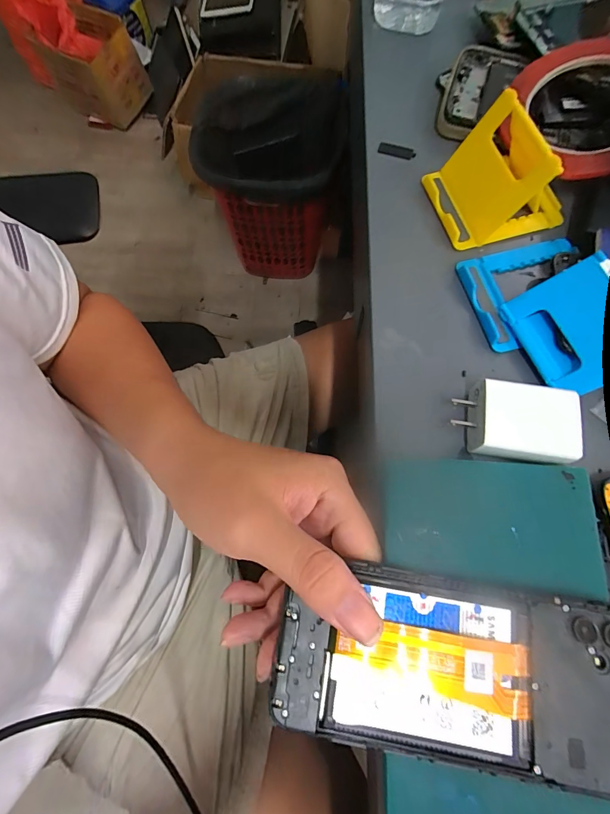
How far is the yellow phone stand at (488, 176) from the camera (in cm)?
23.9
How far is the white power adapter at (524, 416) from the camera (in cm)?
20.5
